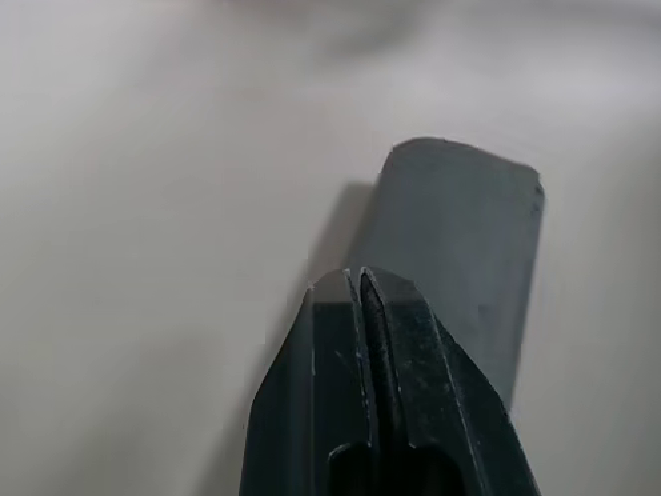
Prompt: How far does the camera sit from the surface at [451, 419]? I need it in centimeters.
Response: 6.0 centimeters

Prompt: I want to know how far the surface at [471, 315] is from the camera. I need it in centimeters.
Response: 15.2 centimeters

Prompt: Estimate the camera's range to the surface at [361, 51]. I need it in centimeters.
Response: 26.1 centimeters

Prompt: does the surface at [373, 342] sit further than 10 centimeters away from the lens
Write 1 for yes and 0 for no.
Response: 0

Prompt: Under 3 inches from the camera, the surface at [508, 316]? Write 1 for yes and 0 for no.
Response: 0

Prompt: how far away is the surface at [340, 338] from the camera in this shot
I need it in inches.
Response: 2.8 inches

